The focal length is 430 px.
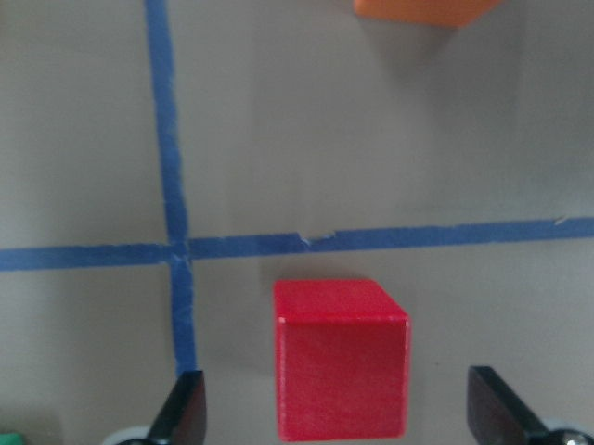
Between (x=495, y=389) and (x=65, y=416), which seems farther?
(x=65, y=416)

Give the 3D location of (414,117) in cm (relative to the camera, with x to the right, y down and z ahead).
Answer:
(5.1, -4.8, 19.2)

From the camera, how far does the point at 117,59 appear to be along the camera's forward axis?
178 millimetres

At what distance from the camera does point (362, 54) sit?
0.608 feet

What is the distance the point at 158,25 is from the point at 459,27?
0.128 meters

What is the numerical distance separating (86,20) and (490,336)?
230 millimetres

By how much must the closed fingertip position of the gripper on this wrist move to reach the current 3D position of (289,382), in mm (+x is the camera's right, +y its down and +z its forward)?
(-16, 0, -5)

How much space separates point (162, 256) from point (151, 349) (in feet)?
0.146

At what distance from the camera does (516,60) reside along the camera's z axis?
19.1 centimetres

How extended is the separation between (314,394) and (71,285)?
0.117 meters

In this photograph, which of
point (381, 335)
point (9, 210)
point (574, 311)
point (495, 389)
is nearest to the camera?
point (495, 389)

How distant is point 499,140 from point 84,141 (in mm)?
183

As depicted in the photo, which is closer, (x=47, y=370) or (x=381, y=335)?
(x=381, y=335)

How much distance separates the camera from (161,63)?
17.9 centimetres

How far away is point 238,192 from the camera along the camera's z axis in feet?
0.625

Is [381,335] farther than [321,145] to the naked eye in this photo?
No

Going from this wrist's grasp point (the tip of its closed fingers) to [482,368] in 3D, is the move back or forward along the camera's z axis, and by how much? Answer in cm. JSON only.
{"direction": "back", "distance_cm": 2.0}

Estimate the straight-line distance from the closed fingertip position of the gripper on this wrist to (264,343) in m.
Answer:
0.051

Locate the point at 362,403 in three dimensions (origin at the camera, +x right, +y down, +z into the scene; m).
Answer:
(0.023, 0.066, 0.159)

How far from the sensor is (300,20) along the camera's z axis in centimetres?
18.1

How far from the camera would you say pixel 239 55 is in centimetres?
18.1

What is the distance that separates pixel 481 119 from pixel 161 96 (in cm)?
14.1

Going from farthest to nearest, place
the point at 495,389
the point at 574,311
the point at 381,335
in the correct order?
1. the point at 574,311
2. the point at 381,335
3. the point at 495,389

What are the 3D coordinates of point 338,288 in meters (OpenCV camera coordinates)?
(0.017, 0.028, 0.186)

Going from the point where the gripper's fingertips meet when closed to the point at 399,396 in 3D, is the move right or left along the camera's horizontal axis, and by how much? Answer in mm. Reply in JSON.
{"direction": "right", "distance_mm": 25}

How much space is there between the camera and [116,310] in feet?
0.635

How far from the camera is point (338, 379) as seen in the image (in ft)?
0.513
